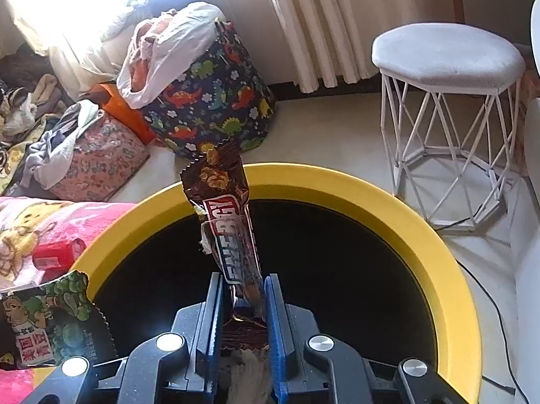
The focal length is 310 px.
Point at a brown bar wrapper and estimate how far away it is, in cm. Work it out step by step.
Pixel: (214, 182)
Endpoints: (201, 239), (251, 227)
Size in pixels = √((251 − 201)² + (239 − 227)²) = 51 px
Real size ≈ 2.1 cm
Distance from the camera = focal length × real size ÷ size in pixels = 310 × 2.1 ÷ 51 = 12.8 cm
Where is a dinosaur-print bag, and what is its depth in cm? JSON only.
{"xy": [220, 100], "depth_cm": 109.5}
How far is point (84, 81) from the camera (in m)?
1.52
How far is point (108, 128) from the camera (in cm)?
141.6
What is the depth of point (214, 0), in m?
1.12
